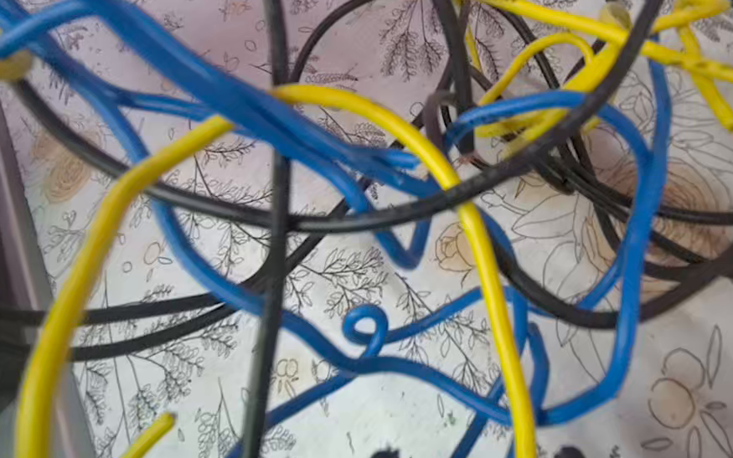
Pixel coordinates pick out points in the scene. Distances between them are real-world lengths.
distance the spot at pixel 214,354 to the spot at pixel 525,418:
159 millimetres
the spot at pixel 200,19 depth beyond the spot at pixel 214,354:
98 millimetres
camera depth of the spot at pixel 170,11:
337 millimetres
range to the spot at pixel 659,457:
127 millimetres
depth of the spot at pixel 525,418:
76 millimetres
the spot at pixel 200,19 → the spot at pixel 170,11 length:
32 millimetres
